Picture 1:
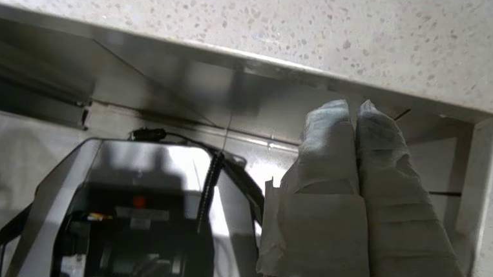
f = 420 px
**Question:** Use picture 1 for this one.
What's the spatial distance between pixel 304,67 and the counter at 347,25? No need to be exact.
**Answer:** 4 cm

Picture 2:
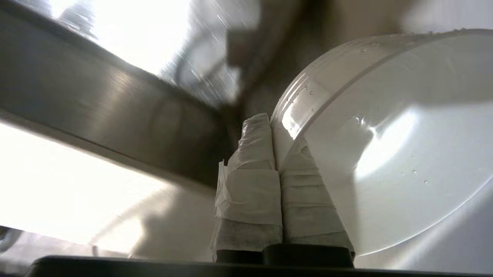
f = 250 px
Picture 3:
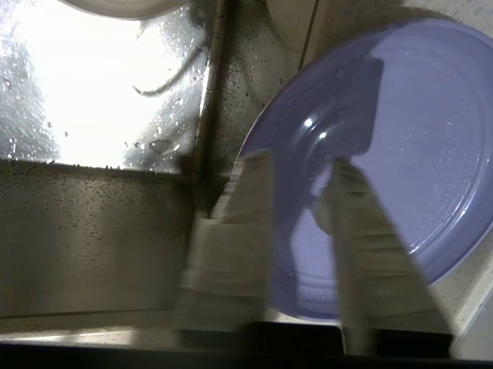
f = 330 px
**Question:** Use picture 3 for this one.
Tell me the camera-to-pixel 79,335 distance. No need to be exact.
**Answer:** 23 cm

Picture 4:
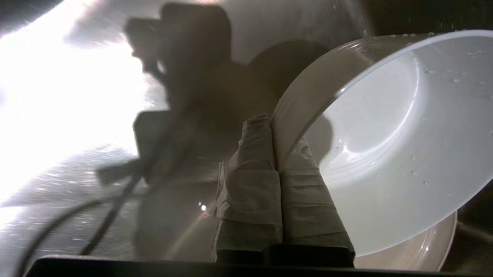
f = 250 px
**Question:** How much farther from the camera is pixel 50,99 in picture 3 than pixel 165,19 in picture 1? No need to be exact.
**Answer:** 8 cm

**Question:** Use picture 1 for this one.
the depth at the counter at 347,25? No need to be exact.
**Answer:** 27 cm

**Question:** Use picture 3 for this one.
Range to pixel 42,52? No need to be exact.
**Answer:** 34 cm

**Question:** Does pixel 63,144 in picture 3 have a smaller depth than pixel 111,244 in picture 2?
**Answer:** no

